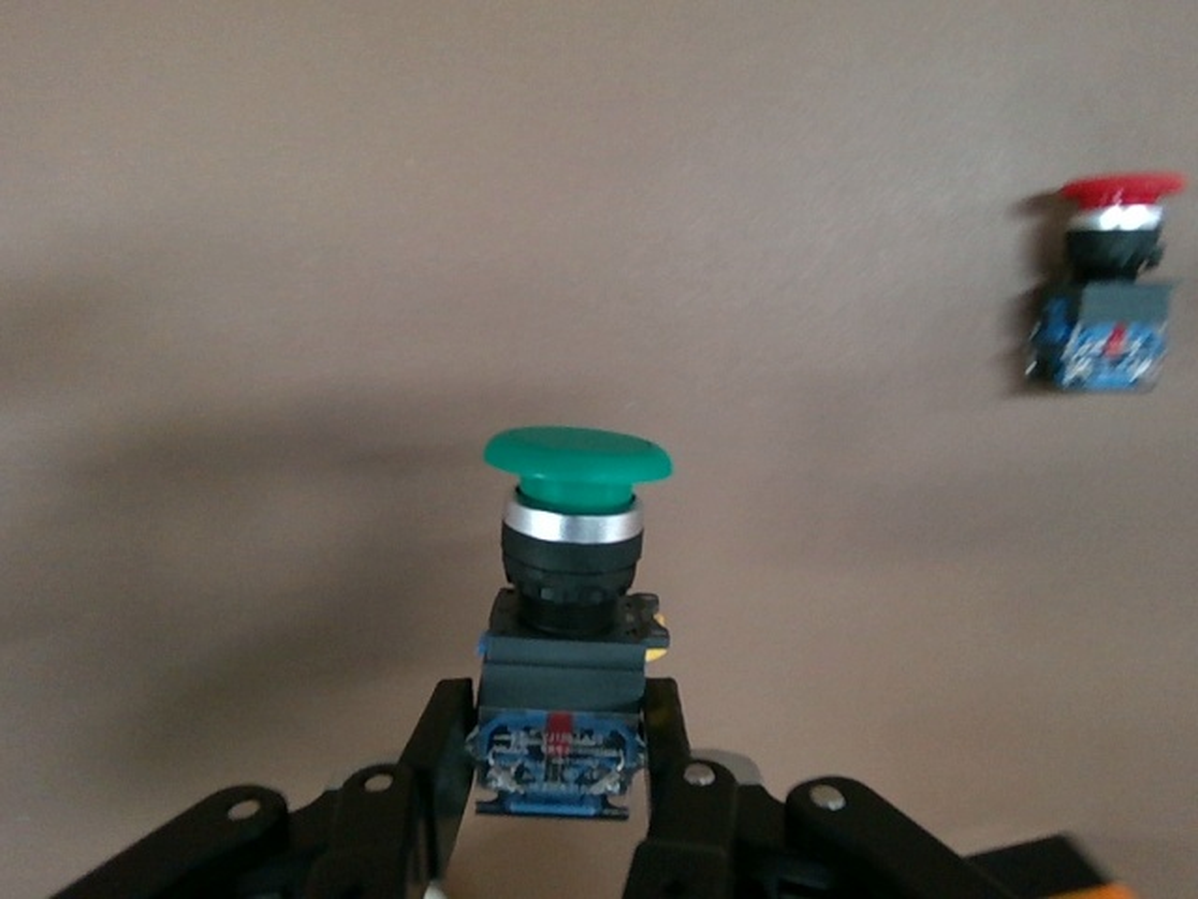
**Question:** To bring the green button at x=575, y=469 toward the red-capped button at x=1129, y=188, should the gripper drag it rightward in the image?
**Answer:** yes

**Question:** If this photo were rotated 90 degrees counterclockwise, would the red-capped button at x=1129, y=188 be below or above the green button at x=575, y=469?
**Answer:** above

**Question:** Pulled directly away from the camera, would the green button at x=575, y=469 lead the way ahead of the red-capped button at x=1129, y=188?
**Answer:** no

